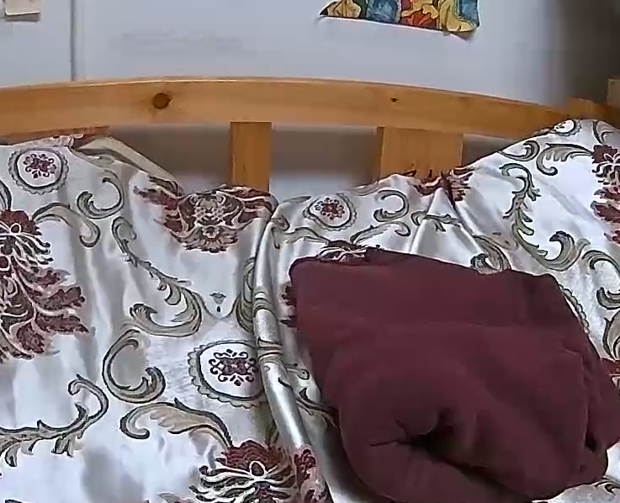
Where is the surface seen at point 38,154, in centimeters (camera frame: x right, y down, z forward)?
(-27.5, -11.0, 61.1)

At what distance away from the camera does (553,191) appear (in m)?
0.705

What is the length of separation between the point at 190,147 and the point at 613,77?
0.702 meters

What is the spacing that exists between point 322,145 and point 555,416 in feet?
1.736

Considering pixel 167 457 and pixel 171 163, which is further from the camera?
pixel 171 163

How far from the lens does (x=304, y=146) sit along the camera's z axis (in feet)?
2.609

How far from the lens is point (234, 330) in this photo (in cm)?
51.1

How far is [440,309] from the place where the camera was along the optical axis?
20.14 inches

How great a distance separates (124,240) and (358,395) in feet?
1.103

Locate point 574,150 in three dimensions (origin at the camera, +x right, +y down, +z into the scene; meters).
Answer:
(0.328, -0.138, 0.740)

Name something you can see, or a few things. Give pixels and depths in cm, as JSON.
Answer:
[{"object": "floral bedspread", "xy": [29, 397], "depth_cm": 37.7}, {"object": "wooden bed rail", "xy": [230, 103], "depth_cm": 73.2}, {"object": "dark maroon garment", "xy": [453, 376], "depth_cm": 33.8}]

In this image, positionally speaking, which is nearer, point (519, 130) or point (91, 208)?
point (91, 208)

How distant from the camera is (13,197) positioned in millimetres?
548

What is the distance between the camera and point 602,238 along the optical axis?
0.636m

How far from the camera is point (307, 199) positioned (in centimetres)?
74.5

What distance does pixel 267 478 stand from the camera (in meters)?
0.354

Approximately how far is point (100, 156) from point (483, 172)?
44.9cm

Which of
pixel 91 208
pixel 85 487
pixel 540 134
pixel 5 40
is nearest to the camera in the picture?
pixel 85 487
